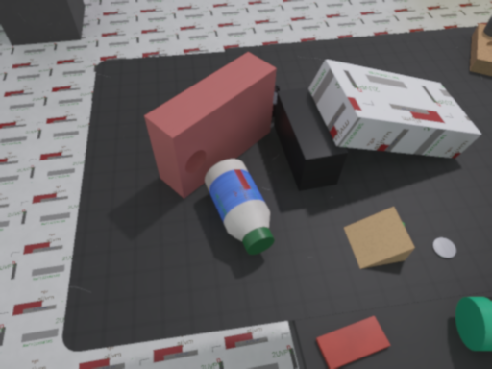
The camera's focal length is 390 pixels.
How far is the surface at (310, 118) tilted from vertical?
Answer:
90 degrees.
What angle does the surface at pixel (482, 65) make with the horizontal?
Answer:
89 degrees.
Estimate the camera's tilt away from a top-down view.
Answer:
37 degrees.
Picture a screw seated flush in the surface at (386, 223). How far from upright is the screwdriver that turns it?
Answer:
30 degrees.
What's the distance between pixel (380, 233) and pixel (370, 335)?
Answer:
0.10 meters.
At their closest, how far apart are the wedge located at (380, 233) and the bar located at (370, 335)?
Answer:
0.05 meters.
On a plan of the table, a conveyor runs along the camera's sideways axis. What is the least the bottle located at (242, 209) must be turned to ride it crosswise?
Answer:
25 degrees.
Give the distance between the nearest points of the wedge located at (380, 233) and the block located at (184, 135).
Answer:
0.16 meters.
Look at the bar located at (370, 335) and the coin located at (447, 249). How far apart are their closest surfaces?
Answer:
0.11 meters.
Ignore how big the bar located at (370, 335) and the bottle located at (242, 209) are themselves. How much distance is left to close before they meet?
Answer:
0.10 meters.
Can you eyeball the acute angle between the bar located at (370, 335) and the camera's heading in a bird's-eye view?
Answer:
69 degrees.
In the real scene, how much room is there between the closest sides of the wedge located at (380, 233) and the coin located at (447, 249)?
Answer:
0.04 meters.
